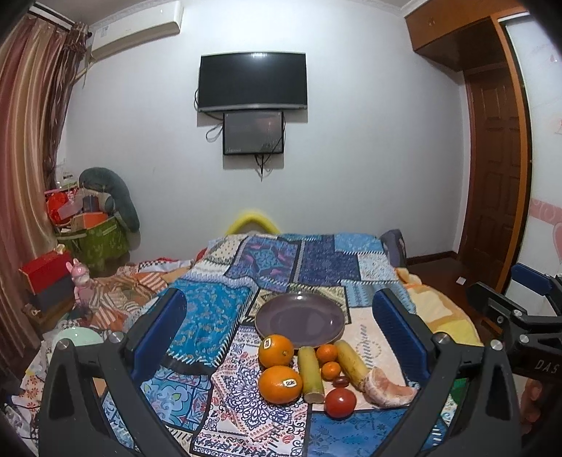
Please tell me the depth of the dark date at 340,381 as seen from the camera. 0.292 m
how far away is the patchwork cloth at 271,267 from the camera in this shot 0.699 m
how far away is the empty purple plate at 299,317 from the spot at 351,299 0.165 m
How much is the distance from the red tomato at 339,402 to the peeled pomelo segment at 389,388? 0.087 m
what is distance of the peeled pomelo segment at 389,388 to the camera 0.250 m
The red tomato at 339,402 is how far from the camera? 0.233 m
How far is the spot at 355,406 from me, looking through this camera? 0.235 m
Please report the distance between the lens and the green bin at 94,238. 1.041 m
